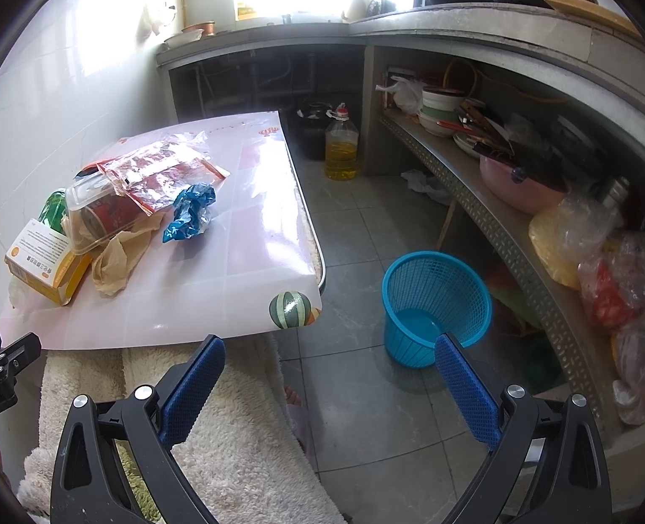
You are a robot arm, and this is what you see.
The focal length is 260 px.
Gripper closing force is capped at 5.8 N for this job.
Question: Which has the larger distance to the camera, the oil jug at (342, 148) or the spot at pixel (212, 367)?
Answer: the oil jug at (342, 148)

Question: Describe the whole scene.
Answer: A table on the left holds crumpled wrappers, a yellow and white box and a plastic container, with fluffy cream fabric below its near edge. An empty blue basket stands on the grey tiled floor, and a bottle of yellow liquid is further back. A curved shelf on the right is crowded with bowls, utensils and plastic bags, and two gripper jaws with blue pads show at the bottom.

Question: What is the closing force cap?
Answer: 5.8 N

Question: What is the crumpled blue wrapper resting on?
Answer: The crumpled blue wrapper is on the table with the pale, shiny cover.

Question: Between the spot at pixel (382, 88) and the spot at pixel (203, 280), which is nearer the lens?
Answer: the spot at pixel (203, 280)

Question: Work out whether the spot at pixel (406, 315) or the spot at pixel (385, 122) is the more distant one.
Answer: the spot at pixel (385, 122)

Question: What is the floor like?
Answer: The floor is covered in grey tiles.

